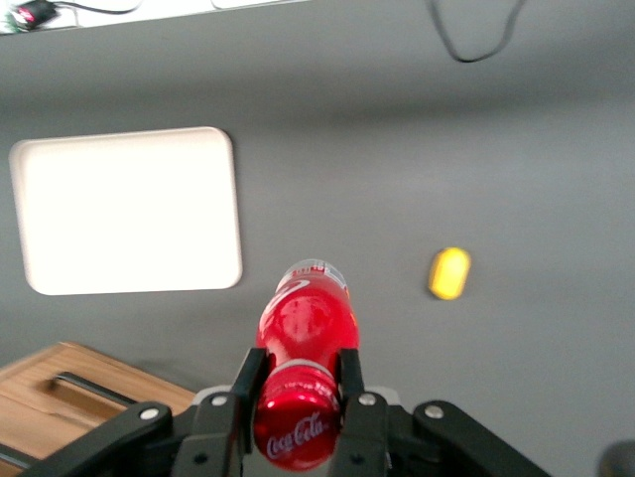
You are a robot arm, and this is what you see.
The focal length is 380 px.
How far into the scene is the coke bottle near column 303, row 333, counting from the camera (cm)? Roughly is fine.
16 centimetres
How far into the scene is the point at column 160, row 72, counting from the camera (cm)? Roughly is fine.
62 centimetres
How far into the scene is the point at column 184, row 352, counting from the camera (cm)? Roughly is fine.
66 centimetres
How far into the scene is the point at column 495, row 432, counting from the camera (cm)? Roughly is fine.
65 centimetres
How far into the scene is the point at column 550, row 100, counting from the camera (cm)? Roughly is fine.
59 centimetres
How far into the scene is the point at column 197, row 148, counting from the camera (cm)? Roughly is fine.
63 centimetres
